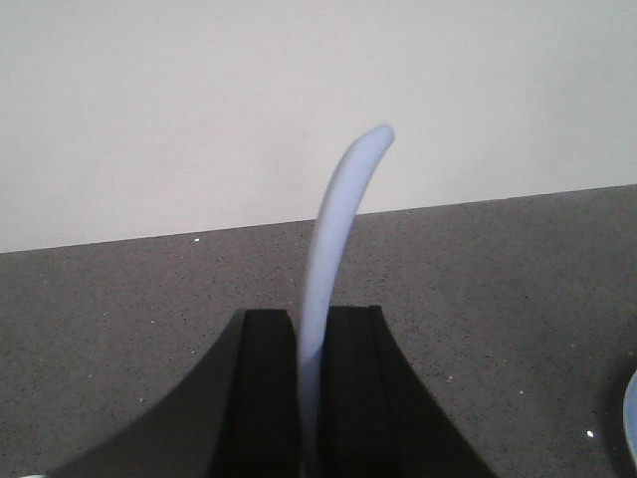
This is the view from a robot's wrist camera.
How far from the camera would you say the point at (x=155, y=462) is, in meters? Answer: roughly 0.062 meters
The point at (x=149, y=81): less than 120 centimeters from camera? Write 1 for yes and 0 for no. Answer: 1
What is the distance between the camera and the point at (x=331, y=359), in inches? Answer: roughly 3.8 inches
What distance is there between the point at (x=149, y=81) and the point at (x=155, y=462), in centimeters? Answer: roughly 53.4 centimeters
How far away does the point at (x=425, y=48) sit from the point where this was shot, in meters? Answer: roughly 0.547 meters
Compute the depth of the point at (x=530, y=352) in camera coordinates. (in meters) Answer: roughly 0.458 meters
